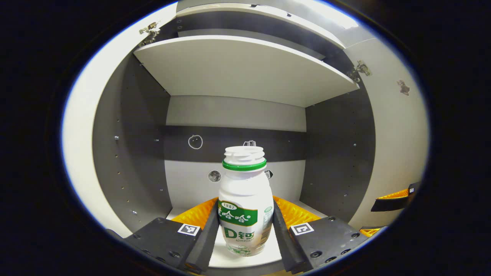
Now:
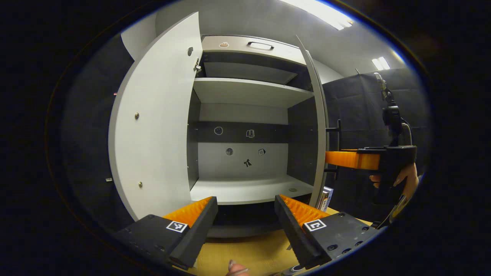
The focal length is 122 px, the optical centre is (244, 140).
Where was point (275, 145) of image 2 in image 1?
[287, 163]
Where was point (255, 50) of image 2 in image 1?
[265, 11]
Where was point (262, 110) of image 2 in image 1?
[270, 108]
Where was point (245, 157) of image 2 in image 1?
hidden
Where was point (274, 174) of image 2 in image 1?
hidden
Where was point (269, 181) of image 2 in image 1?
hidden
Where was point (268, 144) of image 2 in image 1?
[277, 163]
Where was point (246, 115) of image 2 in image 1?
[244, 116]
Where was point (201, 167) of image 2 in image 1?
[173, 196]
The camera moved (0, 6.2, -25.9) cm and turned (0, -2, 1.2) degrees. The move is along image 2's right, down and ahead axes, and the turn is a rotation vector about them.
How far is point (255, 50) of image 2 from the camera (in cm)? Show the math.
Match in image 1: (265, 11)
Lens distortion: too large to triangulate
Depth ≈ 37.4 cm
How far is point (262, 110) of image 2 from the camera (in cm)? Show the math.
Match in image 1: (270, 108)
Lens distortion: too large to triangulate
Depth ≈ 65.4 cm
